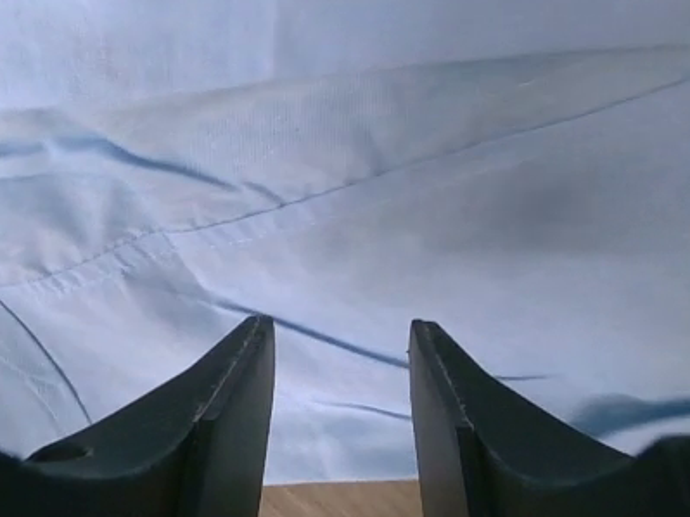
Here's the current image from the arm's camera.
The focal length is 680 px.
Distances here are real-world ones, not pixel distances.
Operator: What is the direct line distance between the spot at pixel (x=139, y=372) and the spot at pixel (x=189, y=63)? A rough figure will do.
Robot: 11 cm
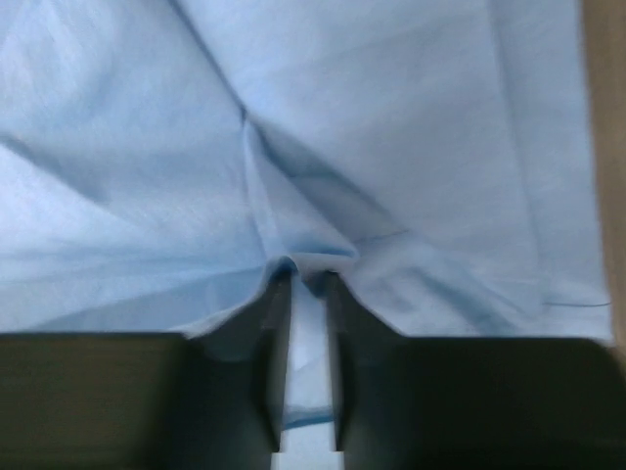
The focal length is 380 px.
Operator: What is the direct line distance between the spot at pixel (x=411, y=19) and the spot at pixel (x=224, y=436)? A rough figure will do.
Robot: 16 cm
